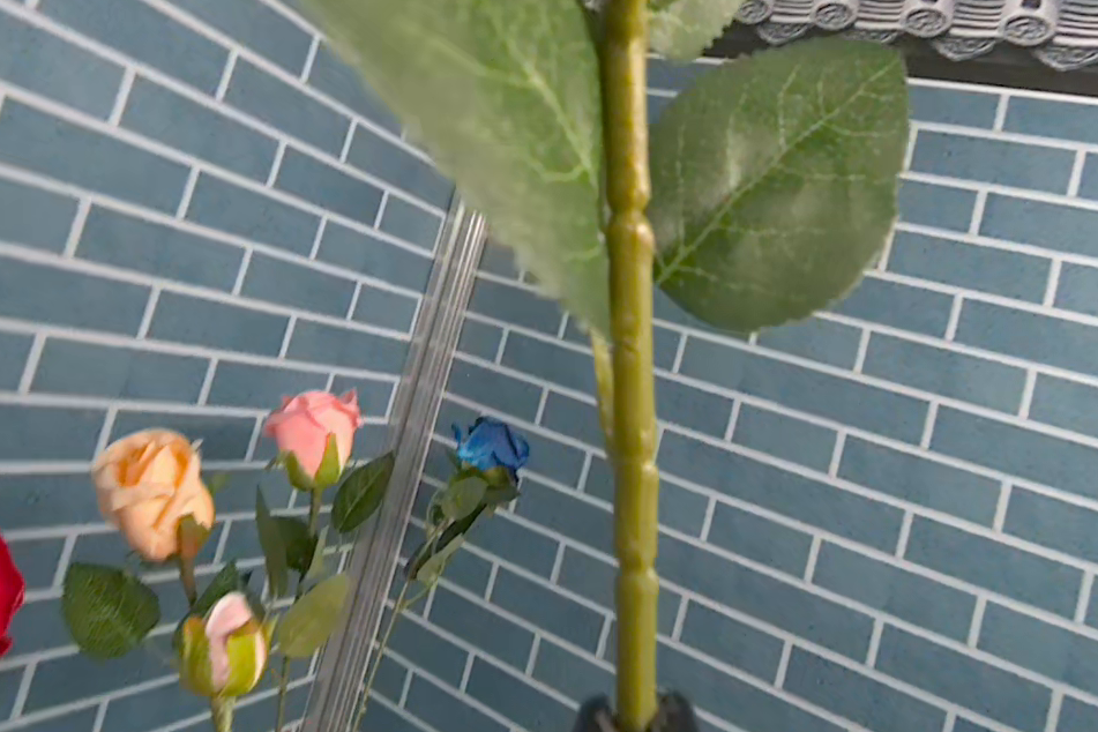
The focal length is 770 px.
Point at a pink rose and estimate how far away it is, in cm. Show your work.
Pixel: (316, 420)
Edges: (306, 392), (327, 485)
Size in pixels = sqrt((327 - 306)**2 + (485 - 392)**2) = 95 px
Real size ~ 5.9 cm
Depth = focal length * real size / size in pixels = 770 * 5.9 / 95 = 47.8 cm
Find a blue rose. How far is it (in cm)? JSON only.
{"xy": [486, 443], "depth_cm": 62.8}
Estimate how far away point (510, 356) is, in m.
0.771
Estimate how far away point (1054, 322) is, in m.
0.595
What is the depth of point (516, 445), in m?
0.636
